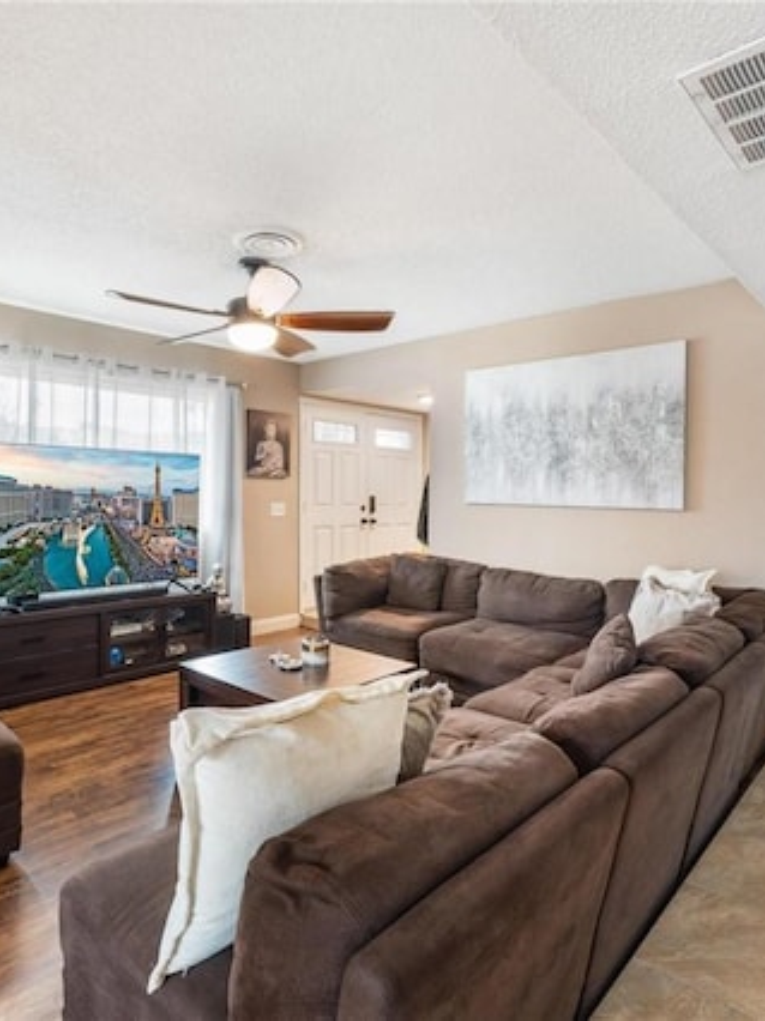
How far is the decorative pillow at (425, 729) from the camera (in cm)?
145.0
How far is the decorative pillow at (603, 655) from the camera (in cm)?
215.4
